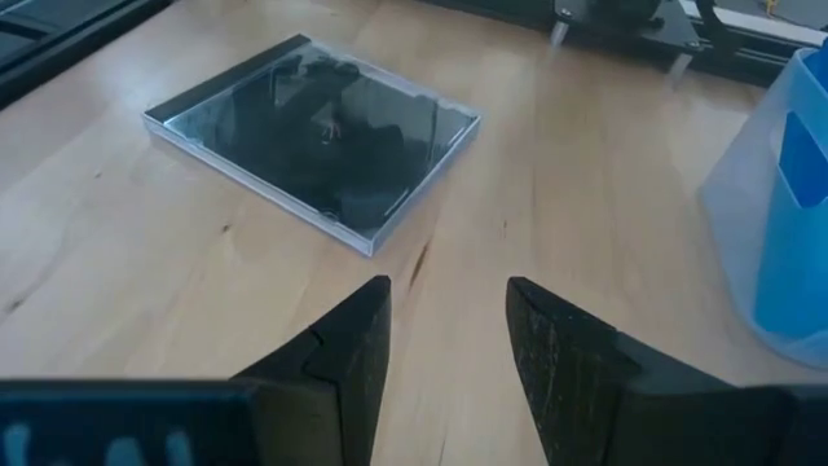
fingertip-to-case located at [324, 137] distance (millimetres): 160
